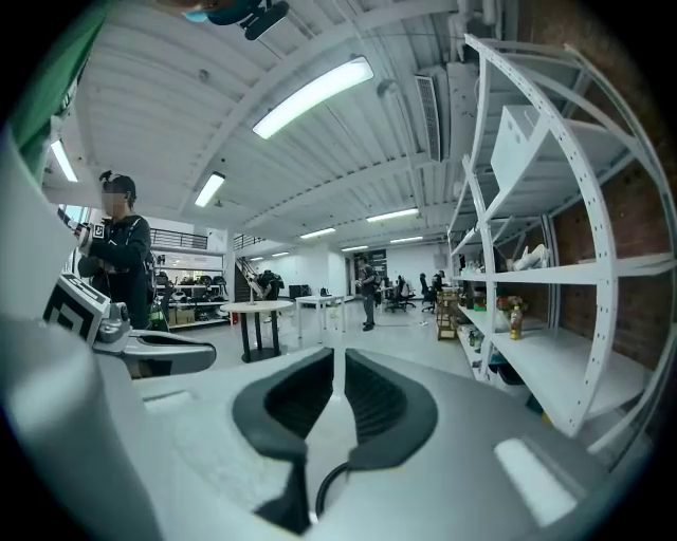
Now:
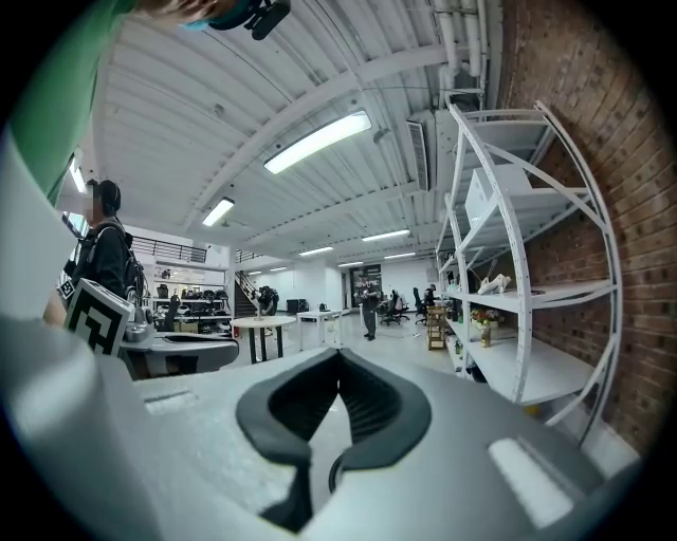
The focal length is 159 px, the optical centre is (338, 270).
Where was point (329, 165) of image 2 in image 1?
[327, 130]
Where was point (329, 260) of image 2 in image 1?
[332, 244]
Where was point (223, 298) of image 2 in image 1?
[220, 283]
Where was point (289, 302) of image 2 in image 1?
[291, 288]
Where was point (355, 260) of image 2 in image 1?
[360, 244]
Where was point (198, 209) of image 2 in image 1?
[190, 189]
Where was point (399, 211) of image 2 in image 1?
[407, 188]
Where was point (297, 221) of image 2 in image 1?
[296, 199]
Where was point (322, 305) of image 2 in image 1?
[323, 290]
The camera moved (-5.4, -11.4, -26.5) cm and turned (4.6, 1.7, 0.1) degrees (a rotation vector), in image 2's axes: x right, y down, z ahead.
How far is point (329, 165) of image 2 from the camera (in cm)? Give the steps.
Same point in image 1: (327, 130)
Lens distortion: too large to triangulate
Estimated depth ≈ 202.0 cm
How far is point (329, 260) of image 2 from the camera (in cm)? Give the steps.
Same point in image 1: (332, 244)
Lens distortion: small
Corrected for the turn = (332, 244) rotated by (-4.6, -1.7, -0.1) degrees = (327, 257)
Disparity in y = 257 - 260 = -3 px, too small to triangulate
Estimated depth ≈ 542.8 cm
